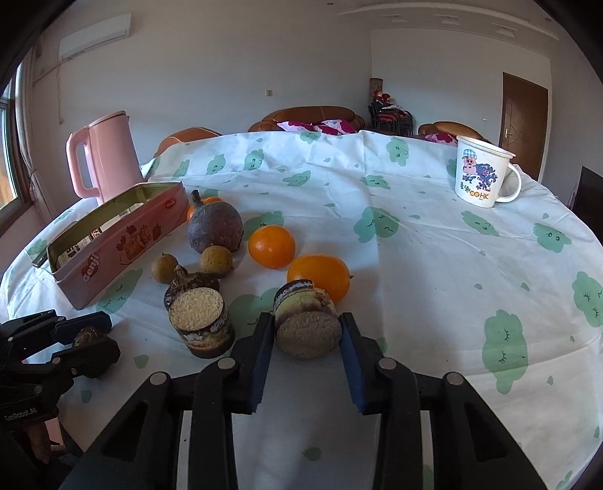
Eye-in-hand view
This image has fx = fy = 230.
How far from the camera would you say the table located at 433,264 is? roughly 17.5 cm
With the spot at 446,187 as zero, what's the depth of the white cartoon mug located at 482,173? roughly -8.5 cm
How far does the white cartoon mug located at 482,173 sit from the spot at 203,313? roughly 37.0 cm
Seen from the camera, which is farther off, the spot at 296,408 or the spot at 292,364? the spot at 292,364
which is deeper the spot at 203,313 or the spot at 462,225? the spot at 462,225
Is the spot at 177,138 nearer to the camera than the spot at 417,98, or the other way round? the spot at 177,138
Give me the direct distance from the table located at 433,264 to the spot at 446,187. roughly 23.9 cm
